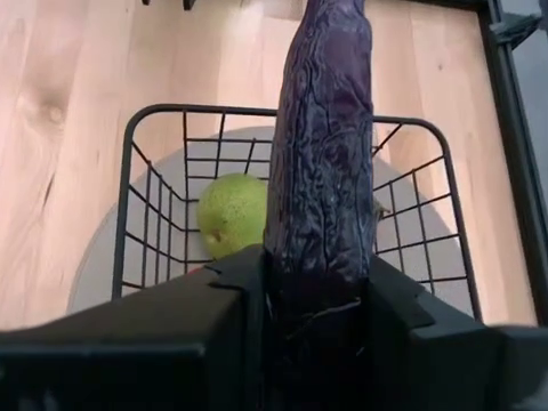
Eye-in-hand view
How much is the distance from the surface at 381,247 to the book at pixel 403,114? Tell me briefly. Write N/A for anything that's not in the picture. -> N/A
